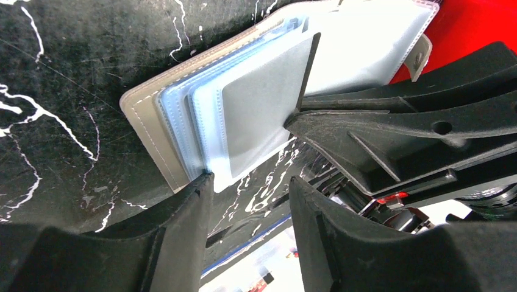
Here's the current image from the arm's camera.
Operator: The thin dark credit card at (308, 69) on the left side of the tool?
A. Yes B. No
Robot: B. No
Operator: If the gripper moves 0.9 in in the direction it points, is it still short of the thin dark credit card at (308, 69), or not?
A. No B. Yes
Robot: B. Yes
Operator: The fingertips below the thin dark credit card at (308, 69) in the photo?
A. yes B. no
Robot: A. yes
